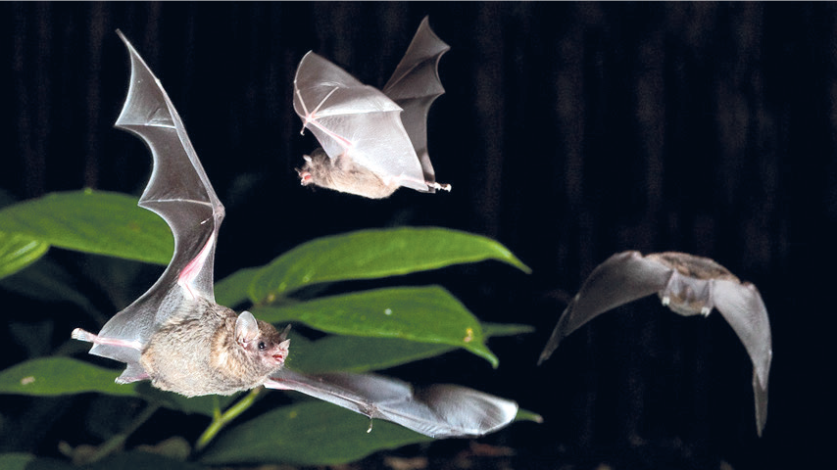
> What distance is the bat at <221, 333> from the camera at?
Roughly 41 cm.
> What is the depth value of the broad leaf at <372, 258>?
I'd estimate 67 cm.
